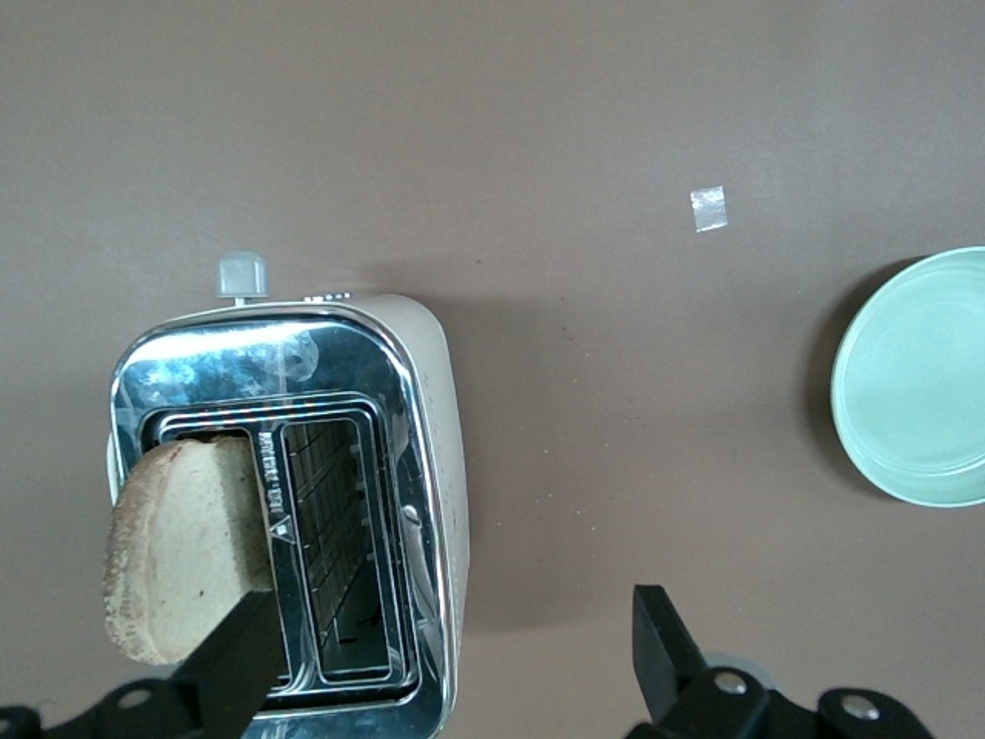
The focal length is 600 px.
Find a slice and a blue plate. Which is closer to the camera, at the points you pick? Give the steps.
Slice: pixel (186, 550), depth ≈ 26.1 cm
Blue plate: pixel (908, 377), depth ≈ 46.0 cm
Compare the depths: 26.1 < 46.0
Answer: slice
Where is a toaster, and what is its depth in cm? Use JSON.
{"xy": [336, 385], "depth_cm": 27.6}
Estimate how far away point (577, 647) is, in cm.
50.4
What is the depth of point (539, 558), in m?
0.49
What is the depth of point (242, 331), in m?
0.27
